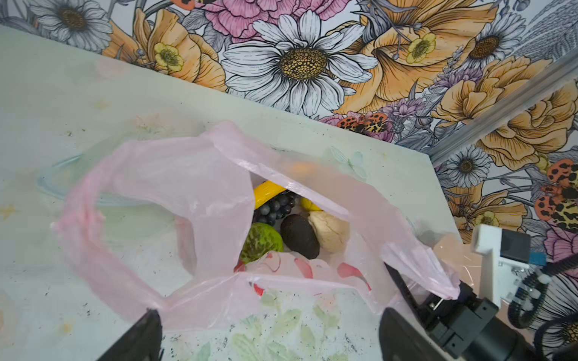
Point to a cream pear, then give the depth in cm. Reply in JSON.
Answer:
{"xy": [329, 231], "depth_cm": 45.0}

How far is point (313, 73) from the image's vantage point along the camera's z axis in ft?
1.939

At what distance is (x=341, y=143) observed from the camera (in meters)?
0.667

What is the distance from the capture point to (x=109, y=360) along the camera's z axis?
0.212ft

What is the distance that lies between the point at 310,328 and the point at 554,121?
2.392 ft

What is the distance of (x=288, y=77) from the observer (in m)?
0.593

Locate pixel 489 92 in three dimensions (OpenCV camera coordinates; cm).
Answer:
(51.5, -21.3, 68.9)

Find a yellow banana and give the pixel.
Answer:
[268,191]

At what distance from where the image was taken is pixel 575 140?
614 millimetres

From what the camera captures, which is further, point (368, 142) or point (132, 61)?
point (368, 142)

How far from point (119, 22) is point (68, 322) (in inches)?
18.86

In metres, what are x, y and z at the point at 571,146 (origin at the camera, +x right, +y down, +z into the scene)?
(0.640, -0.072, 0.620)

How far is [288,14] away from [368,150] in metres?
0.374

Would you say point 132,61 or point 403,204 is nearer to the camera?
point 132,61

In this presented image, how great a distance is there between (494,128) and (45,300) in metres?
1.009

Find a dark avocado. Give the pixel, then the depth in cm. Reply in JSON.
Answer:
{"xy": [299, 236], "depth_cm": 43.7}

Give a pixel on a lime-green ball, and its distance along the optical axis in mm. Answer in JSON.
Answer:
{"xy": [261, 242], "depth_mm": 407}

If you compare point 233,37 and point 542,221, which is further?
point 542,221

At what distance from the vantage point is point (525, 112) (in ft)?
2.250

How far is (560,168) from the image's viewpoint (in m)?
0.633

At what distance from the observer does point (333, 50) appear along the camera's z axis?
0.550 meters
